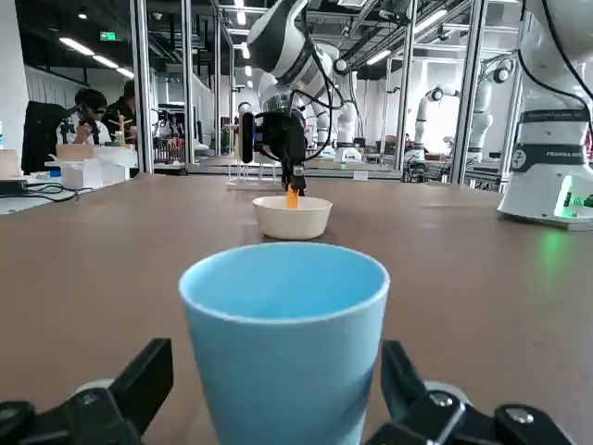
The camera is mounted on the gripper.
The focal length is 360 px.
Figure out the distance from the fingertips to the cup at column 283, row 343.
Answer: 5.4 centimetres
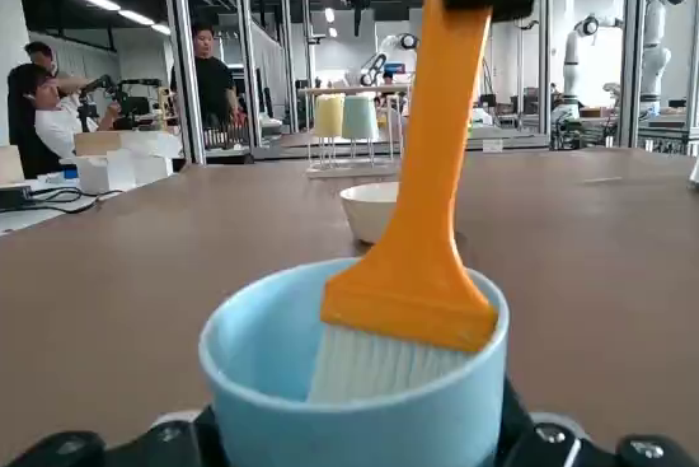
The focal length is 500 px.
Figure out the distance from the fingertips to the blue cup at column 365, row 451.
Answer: 6.9 centimetres
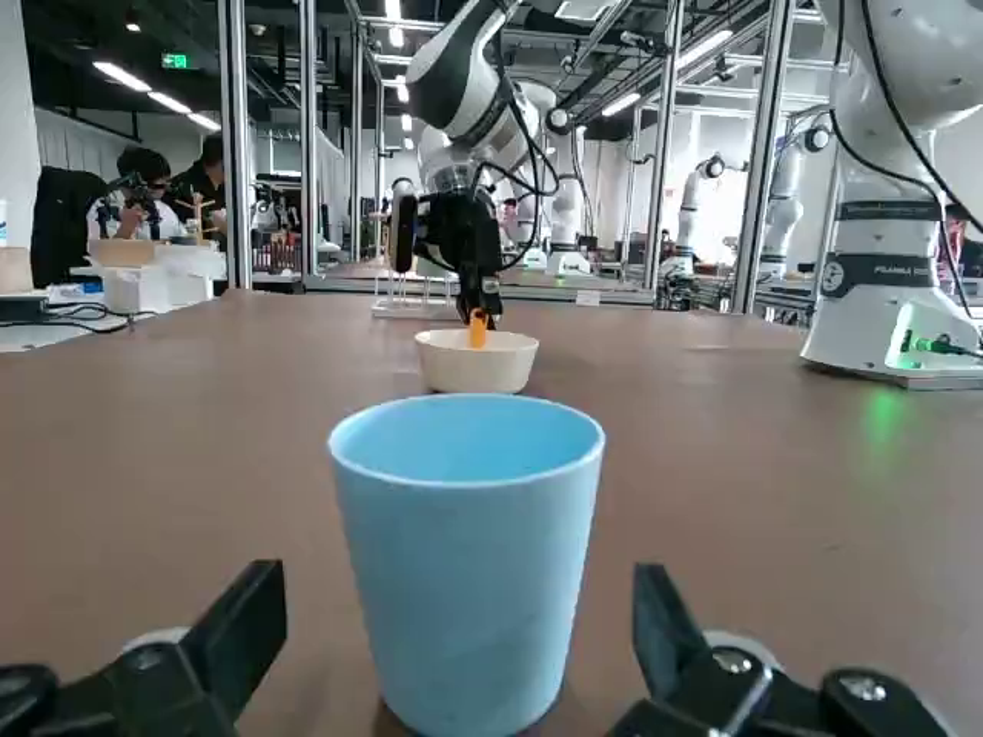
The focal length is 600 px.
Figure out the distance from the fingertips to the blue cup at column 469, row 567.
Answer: 1.1 centimetres
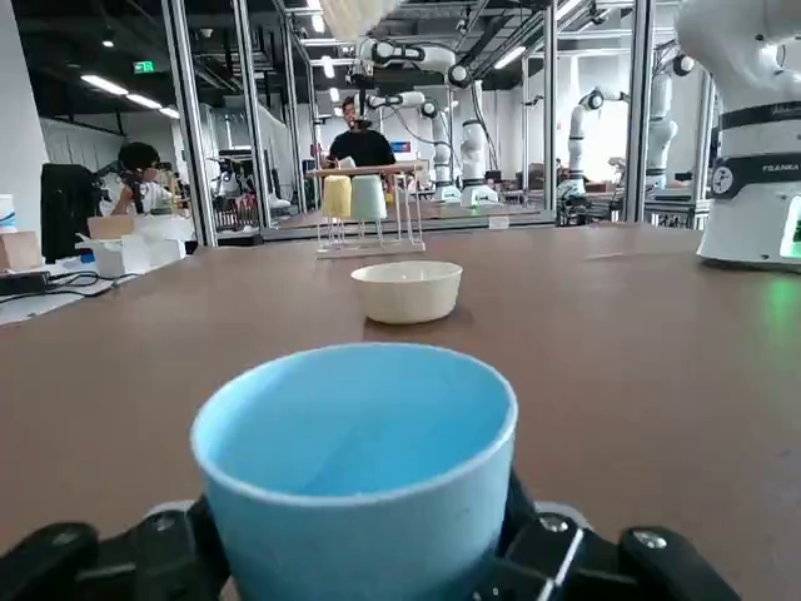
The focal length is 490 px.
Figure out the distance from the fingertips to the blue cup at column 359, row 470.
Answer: 0.6 centimetres
